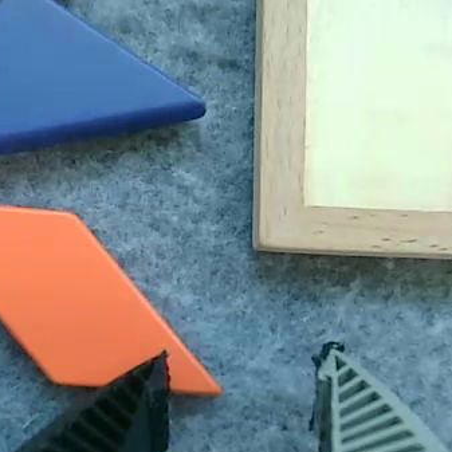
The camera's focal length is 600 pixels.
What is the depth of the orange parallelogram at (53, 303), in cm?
11.7
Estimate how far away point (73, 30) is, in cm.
12.5
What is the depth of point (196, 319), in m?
0.132
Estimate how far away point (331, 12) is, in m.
0.137
